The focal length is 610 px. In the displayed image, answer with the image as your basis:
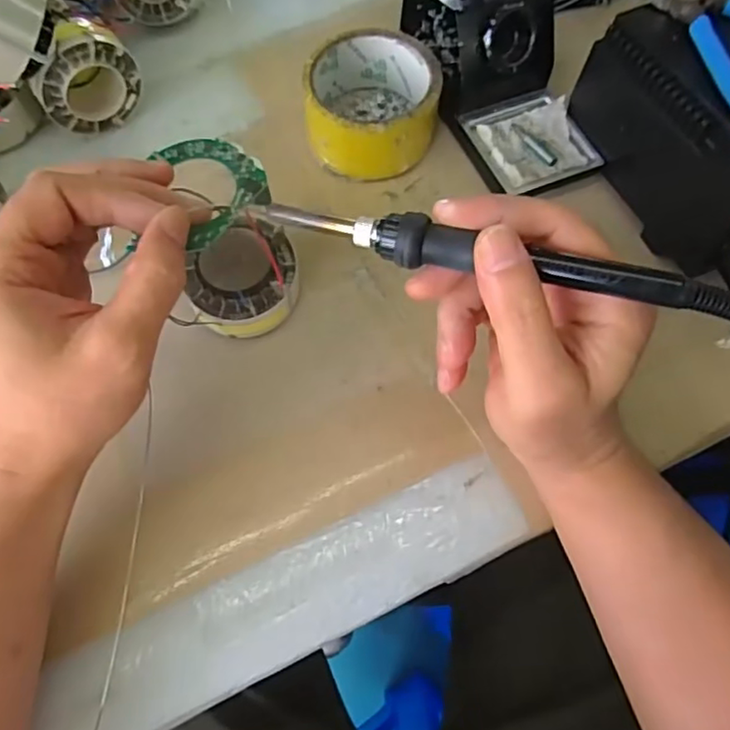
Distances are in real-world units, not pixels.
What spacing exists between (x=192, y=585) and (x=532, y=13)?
380mm

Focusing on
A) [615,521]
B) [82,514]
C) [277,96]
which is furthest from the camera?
[277,96]

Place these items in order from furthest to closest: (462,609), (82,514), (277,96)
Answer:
(462,609) → (277,96) → (82,514)

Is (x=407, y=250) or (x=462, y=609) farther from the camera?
(x=462, y=609)

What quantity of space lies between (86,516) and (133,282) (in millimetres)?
148

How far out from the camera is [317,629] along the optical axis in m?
0.298

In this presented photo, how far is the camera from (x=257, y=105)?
42.7 cm

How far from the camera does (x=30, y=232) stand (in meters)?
0.219

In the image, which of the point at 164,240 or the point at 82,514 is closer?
the point at 164,240

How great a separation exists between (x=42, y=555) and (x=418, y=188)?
0.988 feet

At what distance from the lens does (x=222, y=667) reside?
294 millimetres

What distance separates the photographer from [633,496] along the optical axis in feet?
0.894

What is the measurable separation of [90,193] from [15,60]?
0.600 feet

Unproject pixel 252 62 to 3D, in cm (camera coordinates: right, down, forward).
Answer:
(-8.4, -22.4, 44.3)

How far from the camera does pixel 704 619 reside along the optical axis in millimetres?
275

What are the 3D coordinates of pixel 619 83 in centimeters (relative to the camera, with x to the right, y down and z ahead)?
(14.7, -16.3, 35.5)

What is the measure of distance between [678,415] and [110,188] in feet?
1.010

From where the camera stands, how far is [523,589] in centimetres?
48.3

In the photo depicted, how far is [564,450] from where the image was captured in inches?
10.37

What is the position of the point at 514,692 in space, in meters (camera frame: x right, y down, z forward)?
(0.112, 0.246, 0.463)

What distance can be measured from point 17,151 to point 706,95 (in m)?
0.431

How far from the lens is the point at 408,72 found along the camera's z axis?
41.1 cm

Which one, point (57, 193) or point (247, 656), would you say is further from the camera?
point (247, 656)
